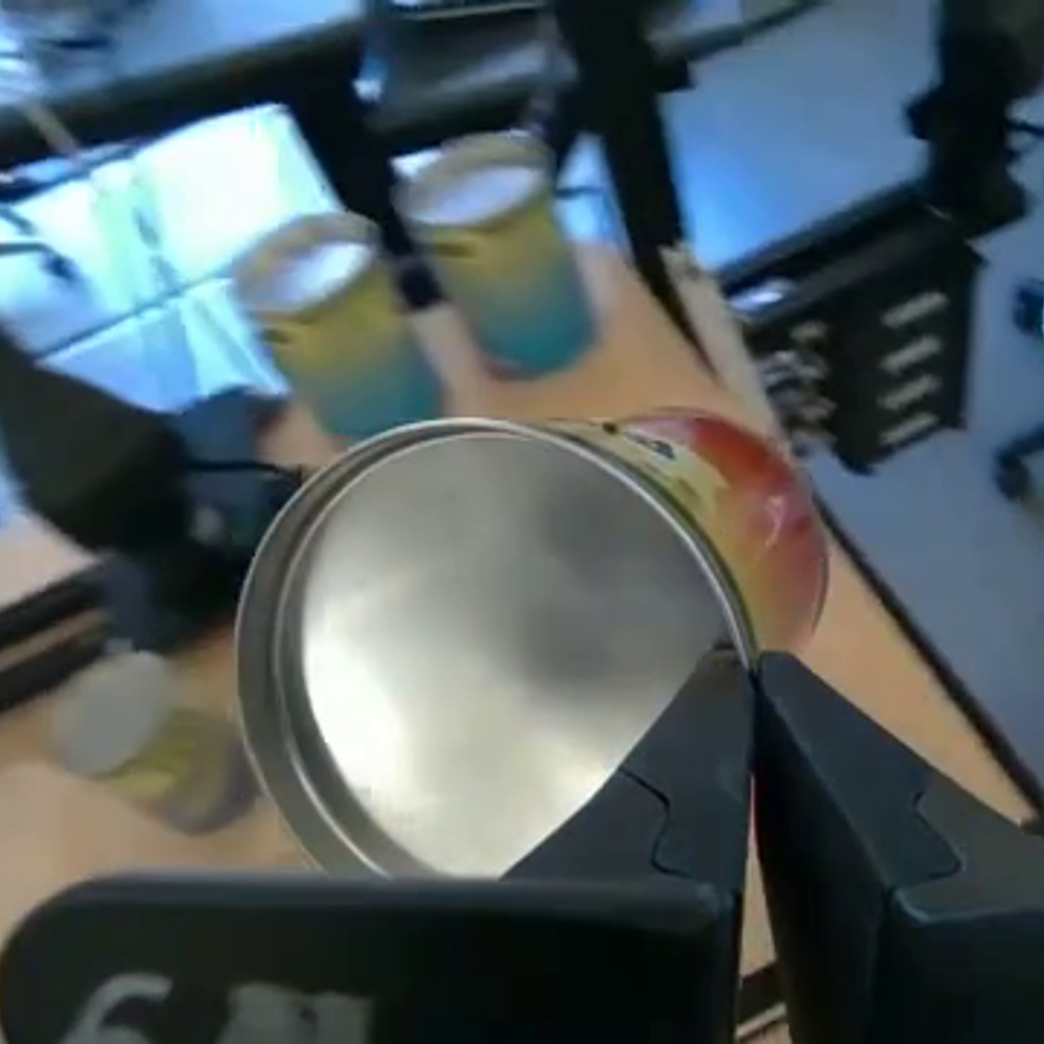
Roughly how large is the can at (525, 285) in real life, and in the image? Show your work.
Real size ≈ 11.5 cm
Edge pixels: (455, 144), (565, 364)
Apparent size = √((565 - 455)² + (364 - 144)²) = 246 px
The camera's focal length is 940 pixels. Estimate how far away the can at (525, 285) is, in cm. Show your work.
Distance from the camera = focal length × real size / apparent size = 940 × 11.5 / 246 = 43.9 cm
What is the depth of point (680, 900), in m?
0.035
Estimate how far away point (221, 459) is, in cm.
66.6
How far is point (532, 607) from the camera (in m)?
0.135
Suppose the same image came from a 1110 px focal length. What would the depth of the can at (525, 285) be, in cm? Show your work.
Distance from the camera = focal length × real size / apparent size = 1110 × 11.5 / 246 = 51.9 cm
